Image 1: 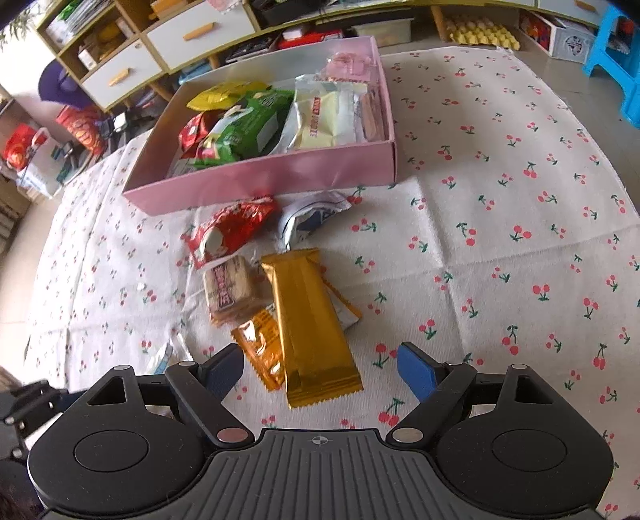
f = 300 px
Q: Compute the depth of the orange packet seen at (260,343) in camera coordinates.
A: about 0.184m
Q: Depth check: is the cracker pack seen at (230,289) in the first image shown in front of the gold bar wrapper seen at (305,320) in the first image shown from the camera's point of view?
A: no
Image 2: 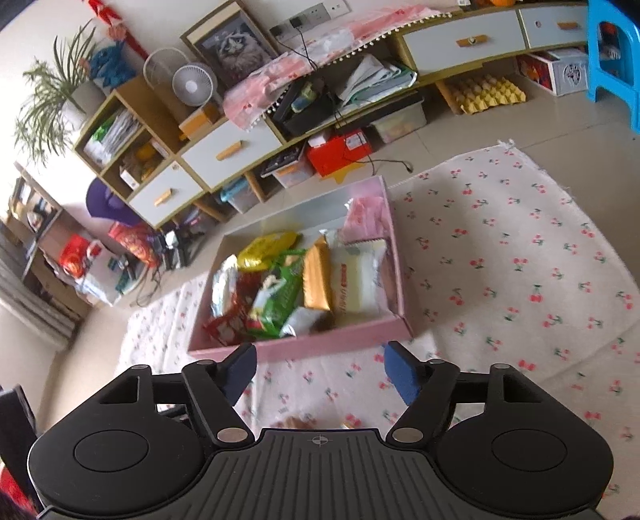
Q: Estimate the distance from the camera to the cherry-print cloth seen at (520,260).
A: about 0.231m
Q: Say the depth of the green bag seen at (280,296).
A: about 0.295m
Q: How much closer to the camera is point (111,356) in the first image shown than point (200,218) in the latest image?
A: 1.066m
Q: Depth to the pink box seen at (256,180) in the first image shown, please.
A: about 0.220m
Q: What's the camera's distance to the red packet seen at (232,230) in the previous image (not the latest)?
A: about 0.210m
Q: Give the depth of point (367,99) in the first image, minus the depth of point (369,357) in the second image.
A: -0.050m
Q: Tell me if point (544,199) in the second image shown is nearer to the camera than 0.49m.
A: yes
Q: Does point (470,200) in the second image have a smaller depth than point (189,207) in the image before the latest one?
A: no
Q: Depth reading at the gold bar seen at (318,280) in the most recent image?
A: about 0.273m
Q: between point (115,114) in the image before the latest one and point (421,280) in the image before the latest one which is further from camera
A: point (115,114) in the image before the latest one
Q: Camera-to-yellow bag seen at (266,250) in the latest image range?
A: about 0.361m
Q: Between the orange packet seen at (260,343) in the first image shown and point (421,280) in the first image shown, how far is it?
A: about 0.110m
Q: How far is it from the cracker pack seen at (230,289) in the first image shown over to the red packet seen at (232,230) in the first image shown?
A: about 0.046m
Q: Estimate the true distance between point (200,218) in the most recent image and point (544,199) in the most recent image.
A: about 1.329m
